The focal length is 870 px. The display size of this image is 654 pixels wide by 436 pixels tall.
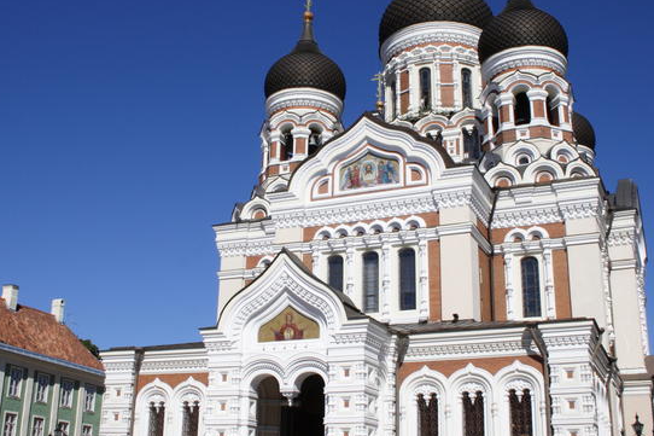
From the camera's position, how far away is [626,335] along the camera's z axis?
29.5 metres

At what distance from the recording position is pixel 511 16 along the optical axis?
113 feet

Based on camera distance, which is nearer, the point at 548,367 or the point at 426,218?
the point at 548,367

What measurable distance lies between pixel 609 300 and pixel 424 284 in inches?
274

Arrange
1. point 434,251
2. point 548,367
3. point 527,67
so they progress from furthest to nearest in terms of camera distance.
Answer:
point 527,67
point 434,251
point 548,367

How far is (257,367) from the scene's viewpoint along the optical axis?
2375cm

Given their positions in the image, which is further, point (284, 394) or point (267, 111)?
point (267, 111)

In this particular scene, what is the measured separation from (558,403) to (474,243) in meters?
7.13

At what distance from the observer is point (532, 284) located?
2874cm

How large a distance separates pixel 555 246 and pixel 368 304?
641cm

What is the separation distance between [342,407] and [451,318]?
234 inches

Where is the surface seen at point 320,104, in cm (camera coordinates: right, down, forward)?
(-29, -496, 3803)

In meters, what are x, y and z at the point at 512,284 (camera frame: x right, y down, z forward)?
(6.11, 2.19, 28.74)

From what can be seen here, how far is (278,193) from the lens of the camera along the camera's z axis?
30.5 meters

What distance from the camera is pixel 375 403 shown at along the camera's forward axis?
23.0 m

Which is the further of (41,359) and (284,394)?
(41,359)

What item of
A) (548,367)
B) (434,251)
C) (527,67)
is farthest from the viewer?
(527,67)

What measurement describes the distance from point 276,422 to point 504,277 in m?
9.11

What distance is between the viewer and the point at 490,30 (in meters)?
34.5

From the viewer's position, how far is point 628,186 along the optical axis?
114ft

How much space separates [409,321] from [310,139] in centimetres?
1259

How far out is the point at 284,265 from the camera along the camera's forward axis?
78.9 ft

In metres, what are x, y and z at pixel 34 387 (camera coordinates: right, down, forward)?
(-12.60, 7.27, 37.60)
